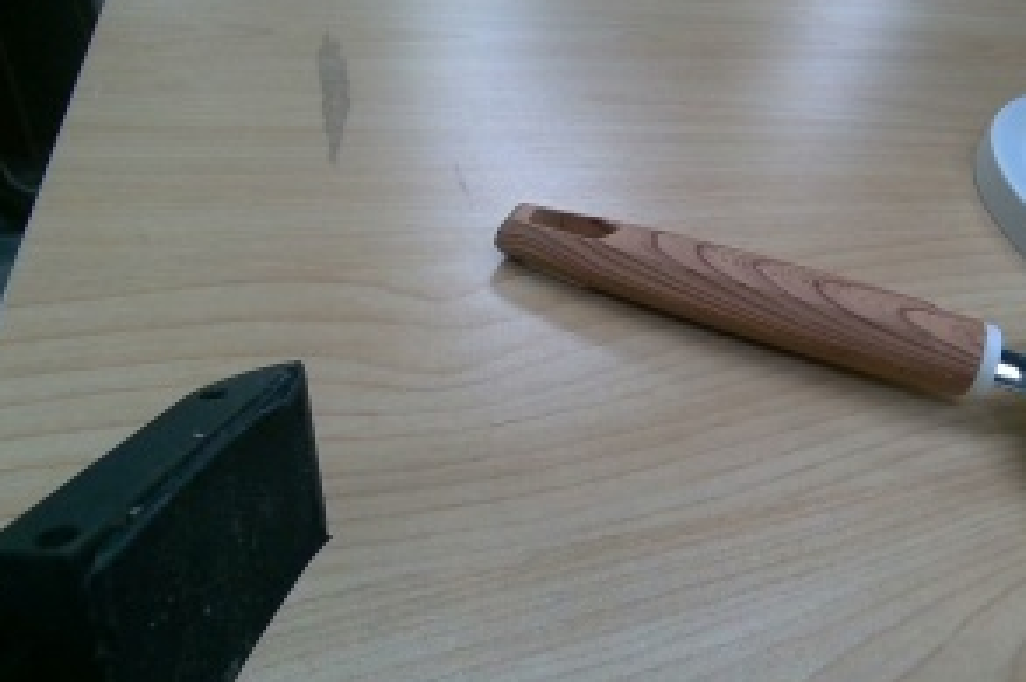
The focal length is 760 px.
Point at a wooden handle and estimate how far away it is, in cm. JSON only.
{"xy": [866, 330], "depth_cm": 17.1}
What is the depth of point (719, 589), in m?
0.14
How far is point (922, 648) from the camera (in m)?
0.14
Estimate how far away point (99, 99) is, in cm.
22.1
